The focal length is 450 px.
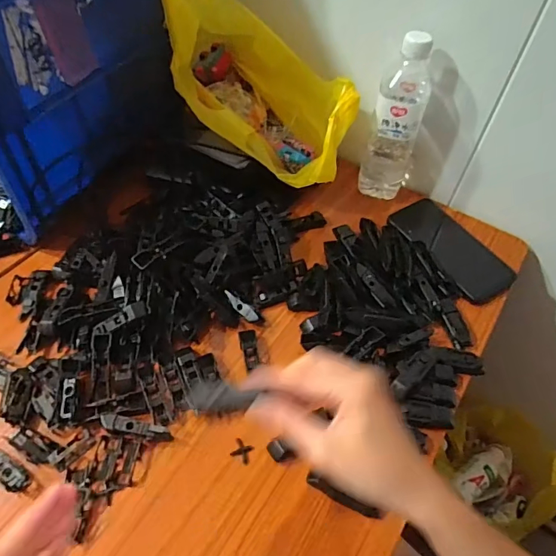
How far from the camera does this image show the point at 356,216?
2.062ft

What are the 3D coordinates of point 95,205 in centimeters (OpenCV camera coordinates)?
(-24.3, -9.7, 59.7)

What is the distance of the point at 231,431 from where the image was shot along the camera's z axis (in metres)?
0.43

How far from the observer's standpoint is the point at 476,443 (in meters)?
0.88

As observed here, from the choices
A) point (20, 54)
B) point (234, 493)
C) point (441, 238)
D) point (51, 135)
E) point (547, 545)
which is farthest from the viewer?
point (547, 545)

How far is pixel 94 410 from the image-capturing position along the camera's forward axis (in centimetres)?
42.6

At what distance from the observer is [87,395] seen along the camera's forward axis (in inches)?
17.24

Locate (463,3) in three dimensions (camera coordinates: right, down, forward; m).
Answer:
(0.200, -0.297, 0.486)

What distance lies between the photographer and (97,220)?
576 millimetres

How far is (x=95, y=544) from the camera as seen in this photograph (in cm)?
36.7

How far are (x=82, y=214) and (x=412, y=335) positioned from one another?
0.44m

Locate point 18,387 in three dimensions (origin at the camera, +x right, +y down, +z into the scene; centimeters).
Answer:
(-25.0, 10.6, 43.3)

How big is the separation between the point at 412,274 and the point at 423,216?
0.707 ft

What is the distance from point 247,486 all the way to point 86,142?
1.391 ft

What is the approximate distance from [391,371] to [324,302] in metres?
0.10

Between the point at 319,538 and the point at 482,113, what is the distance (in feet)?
1.66

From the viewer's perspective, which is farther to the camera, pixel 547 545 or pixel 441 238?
pixel 547 545

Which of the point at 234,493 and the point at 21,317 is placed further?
the point at 21,317

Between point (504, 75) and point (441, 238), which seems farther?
point (441, 238)

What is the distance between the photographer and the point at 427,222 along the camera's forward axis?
0.72 metres

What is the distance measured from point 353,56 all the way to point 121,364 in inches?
18.31

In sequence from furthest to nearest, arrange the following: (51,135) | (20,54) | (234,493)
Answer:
(51,135), (20,54), (234,493)

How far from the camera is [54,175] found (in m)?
0.52
